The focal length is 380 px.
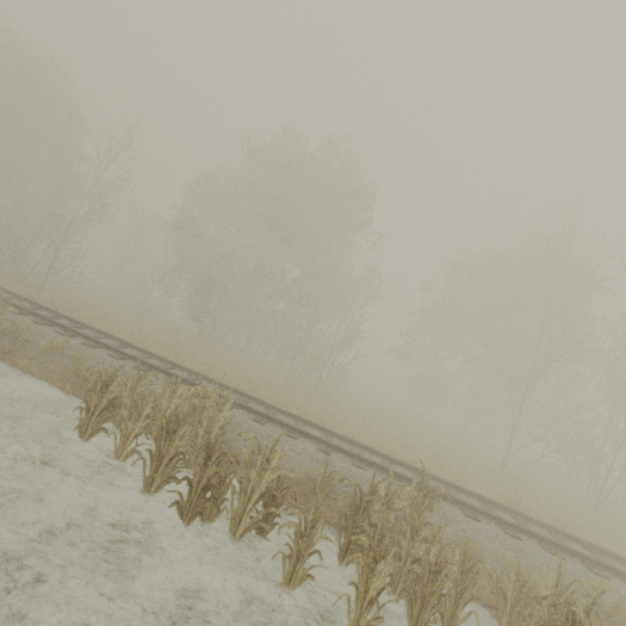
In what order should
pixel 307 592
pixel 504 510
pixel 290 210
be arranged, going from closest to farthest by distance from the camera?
pixel 307 592
pixel 504 510
pixel 290 210

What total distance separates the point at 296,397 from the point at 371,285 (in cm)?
1092

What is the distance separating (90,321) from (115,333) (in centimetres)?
115

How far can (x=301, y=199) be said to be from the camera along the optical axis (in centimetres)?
2557

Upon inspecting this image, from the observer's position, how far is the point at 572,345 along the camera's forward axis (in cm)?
2100

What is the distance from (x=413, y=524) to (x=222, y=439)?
466 centimetres

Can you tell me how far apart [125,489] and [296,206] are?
21548mm

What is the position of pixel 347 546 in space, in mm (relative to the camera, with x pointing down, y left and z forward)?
(4158, -591, 7016)

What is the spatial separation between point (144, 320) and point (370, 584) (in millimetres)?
22824

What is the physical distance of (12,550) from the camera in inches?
178

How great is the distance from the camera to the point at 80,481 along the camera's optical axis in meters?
6.45

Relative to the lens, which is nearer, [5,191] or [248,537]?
[248,537]

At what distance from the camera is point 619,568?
11.1 metres

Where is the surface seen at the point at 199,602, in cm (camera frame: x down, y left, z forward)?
(378, 150, 503)

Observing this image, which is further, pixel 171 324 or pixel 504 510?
pixel 171 324

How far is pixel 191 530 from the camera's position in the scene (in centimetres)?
645

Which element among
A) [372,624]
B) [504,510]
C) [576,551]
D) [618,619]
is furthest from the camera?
[504,510]

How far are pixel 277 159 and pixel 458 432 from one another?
24.7 meters

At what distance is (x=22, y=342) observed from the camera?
10.0m

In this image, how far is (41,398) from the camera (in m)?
8.85

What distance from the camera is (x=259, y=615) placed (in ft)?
17.3

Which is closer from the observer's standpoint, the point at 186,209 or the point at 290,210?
the point at 290,210

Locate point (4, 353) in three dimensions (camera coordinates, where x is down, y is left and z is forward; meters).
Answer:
(1.09, 8.34, 9.75)
